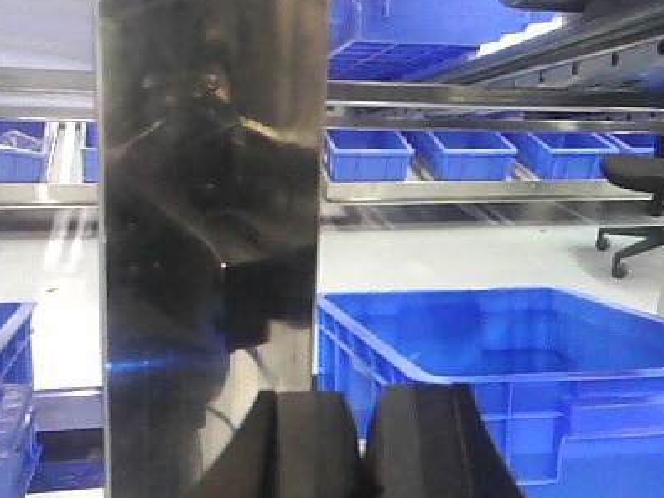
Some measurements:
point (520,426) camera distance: 58.7 centimetres
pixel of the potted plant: Potted plant not visible
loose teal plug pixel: No loose teal plug in view
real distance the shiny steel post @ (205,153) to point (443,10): 41.0 centimetres
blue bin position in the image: (565,423)
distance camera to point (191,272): 20.3 centimetres
